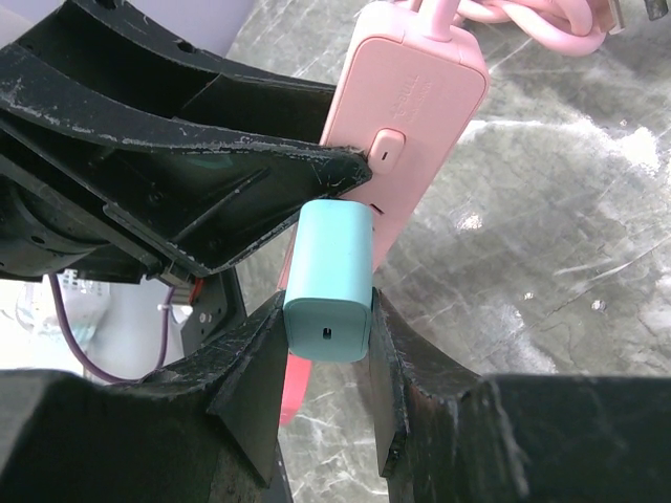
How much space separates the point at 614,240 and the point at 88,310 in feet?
2.58

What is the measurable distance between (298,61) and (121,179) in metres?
0.31

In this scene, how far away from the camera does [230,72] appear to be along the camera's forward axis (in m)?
0.16

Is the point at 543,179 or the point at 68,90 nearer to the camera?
the point at 68,90

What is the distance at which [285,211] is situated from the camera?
0.543ft

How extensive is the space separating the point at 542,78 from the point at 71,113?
218mm

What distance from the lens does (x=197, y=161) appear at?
0.484 ft

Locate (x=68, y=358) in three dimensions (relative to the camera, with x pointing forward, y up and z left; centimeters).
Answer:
(80.1, -21.5, 53.9)

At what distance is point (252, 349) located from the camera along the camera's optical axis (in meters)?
0.09

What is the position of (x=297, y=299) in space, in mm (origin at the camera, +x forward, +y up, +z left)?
(121, -15, 13)

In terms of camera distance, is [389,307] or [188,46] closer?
[389,307]

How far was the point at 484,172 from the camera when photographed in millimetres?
235

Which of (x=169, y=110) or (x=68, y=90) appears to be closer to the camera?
(x=68, y=90)

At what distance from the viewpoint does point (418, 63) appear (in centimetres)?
12.1

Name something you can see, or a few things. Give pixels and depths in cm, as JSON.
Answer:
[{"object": "pink power strip", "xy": [411, 110], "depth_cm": 13.3}, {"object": "teal plug", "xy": [332, 275], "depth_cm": 12.5}]

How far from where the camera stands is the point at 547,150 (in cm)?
21.0

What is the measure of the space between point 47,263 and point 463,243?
224 mm

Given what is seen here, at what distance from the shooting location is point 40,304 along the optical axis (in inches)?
26.12
